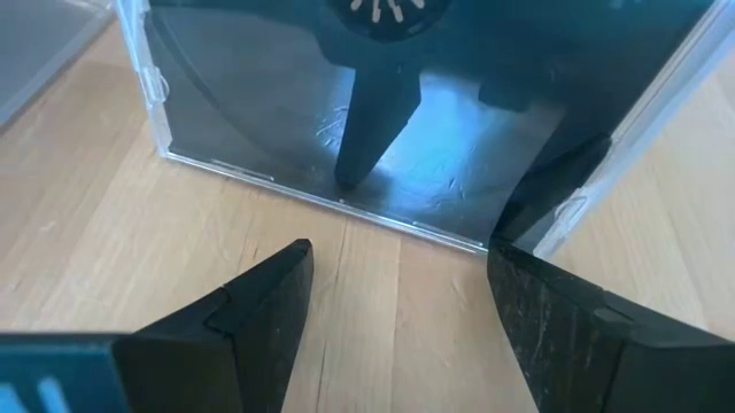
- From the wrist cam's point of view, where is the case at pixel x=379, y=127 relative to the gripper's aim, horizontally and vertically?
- I'd say 0.3 inches to the left and 1.6 inches up.
